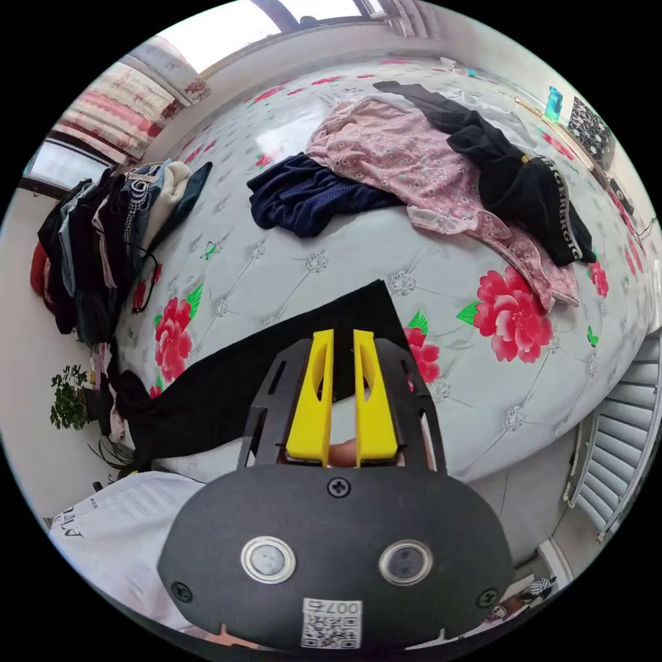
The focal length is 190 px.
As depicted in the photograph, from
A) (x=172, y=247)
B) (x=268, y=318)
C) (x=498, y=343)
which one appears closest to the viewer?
(x=498, y=343)

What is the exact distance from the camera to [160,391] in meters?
0.39

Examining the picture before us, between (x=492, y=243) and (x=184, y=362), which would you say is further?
(x=184, y=362)

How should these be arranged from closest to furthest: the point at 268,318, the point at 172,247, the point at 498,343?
the point at 498,343 < the point at 268,318 < the point at 172,247

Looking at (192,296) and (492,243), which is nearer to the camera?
(492,243)

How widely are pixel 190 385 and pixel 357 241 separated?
0.42 meters

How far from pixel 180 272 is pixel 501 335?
68.4 centimetres

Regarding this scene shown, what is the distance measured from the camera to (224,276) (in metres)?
0.34

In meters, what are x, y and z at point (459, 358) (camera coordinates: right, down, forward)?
(0.165, 0.029, 0.215)

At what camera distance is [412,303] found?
240mm

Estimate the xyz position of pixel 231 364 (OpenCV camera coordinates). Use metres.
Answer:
(-0.175, 0.049, 0.311)

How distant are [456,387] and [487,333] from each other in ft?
0.28

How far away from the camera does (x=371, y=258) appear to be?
261 mm

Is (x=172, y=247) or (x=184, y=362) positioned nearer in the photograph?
(x=184, y=362)

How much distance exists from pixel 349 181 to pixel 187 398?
534 millimetres

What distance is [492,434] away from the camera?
0.614ft

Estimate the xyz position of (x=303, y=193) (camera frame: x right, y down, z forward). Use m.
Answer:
(-0.045, -0.237, 0.268)

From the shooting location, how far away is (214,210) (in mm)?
394

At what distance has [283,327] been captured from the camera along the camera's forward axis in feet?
0.94

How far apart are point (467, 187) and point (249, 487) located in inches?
16.06

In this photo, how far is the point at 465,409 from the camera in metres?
0.20

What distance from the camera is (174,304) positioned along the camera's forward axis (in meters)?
0.40

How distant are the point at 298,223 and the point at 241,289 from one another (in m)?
0.15
